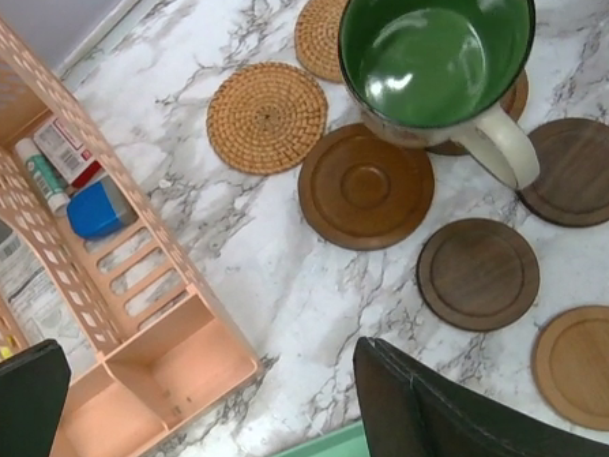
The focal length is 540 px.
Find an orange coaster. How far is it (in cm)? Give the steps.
Position in the image: (598, 355)
Edge pixels: (599, 306), (599, 429)
Size in the image = 429 - 306 = 123 px
True size ~ 8.8 cm
Depth = focal length * true size / size in the image = 540 * 8.8 / 123 = 38.6 cm
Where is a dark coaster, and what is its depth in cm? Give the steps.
Position in the image: (477, 263)
Edge pixels: (417, 274), (538, 274)
Size in the image = 538 - 417 = 121 px
True size ~ 8.9 cm
Depth = focal length * true size / size in the image = 540 * 8.9 / 121 = 39.7 cm
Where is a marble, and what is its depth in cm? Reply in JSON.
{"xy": [301, 296], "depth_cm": 44.0}
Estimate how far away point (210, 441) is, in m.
0.43
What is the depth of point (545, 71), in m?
0.44
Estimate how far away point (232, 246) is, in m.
0.46
